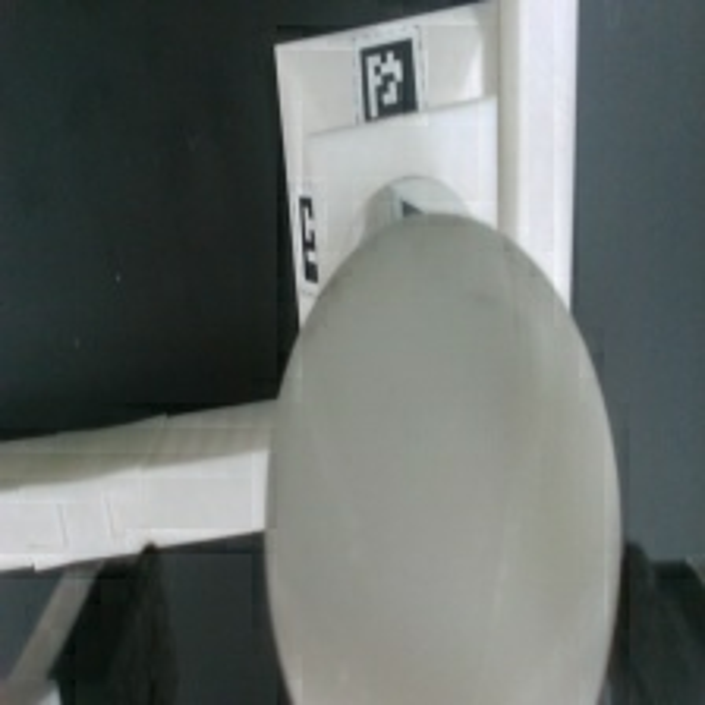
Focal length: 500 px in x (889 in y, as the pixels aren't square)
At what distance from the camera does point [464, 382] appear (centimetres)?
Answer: 7.8
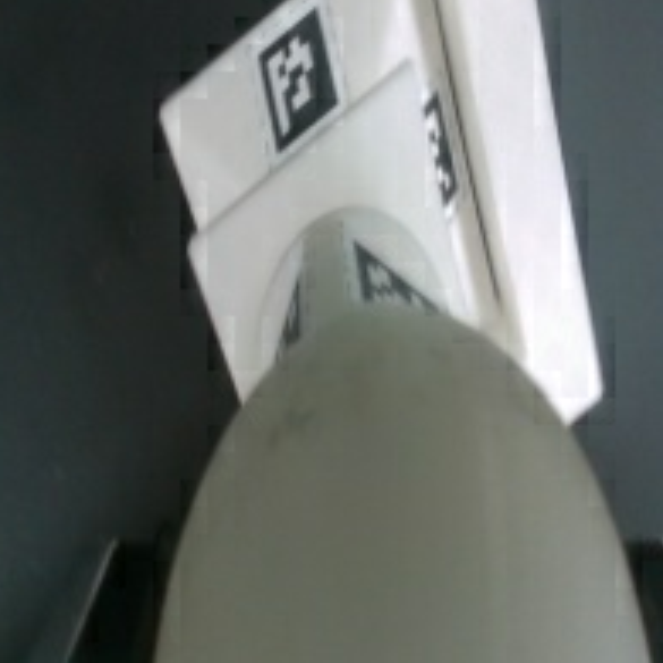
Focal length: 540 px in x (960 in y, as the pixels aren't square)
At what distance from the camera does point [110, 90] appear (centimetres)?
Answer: 18.1
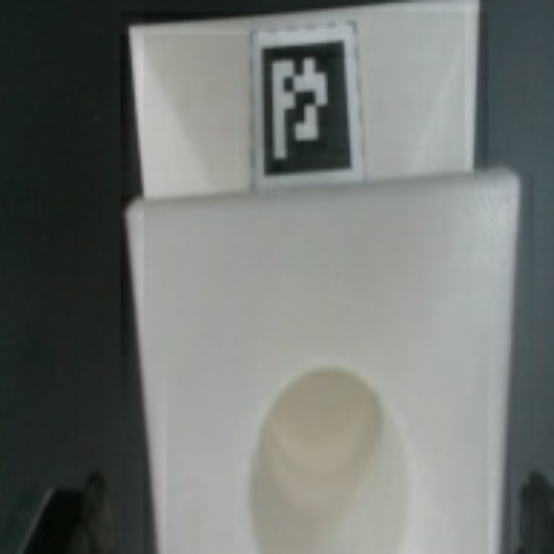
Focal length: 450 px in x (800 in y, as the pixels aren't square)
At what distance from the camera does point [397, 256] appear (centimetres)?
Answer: 6.6
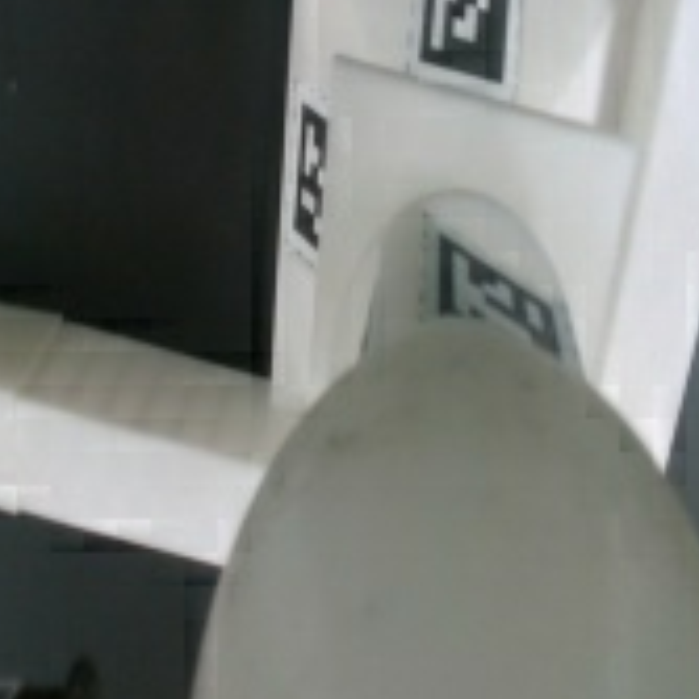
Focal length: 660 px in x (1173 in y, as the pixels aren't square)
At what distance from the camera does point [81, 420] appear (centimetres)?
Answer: 18.6
